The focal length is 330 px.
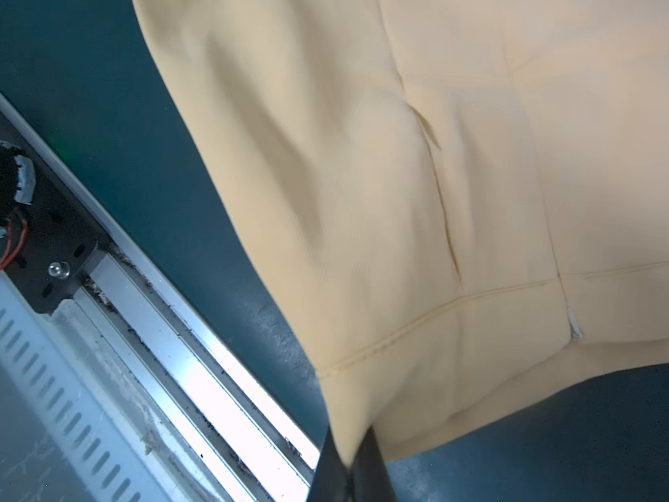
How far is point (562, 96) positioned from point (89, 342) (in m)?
0.328

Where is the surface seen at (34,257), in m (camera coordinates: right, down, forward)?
(-0.219, 0.004, 0.252)

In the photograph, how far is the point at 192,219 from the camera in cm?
24.2

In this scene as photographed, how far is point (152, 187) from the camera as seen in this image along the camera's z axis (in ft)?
0.827

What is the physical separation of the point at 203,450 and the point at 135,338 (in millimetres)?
89

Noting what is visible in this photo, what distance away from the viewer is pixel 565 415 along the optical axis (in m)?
0.178

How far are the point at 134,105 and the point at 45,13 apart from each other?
131 mm

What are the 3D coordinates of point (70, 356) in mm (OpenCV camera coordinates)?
(-188, 70, 245)

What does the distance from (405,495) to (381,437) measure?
4.40 inches

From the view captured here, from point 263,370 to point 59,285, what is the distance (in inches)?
6.34

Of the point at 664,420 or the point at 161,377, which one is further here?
the point at 161,377

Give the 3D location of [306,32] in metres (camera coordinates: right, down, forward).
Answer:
(-0.013, -0.096, 0.155)

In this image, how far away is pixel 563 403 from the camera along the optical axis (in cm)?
17.8

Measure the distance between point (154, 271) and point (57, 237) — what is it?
7.6 cm

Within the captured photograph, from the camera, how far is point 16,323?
0.846ft

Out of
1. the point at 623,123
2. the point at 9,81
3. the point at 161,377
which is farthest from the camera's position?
the point at 9,81

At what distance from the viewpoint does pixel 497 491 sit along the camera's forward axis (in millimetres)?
180

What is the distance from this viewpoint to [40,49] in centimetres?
29.2

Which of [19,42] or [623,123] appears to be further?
[19,42]

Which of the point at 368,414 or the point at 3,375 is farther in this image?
the point at 3,375

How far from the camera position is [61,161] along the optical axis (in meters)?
0.271

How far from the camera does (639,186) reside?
15.8 cm

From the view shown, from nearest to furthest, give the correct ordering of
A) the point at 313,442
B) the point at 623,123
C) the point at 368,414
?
the point at 368,414 → the point at 623,123 → the point at 313,442
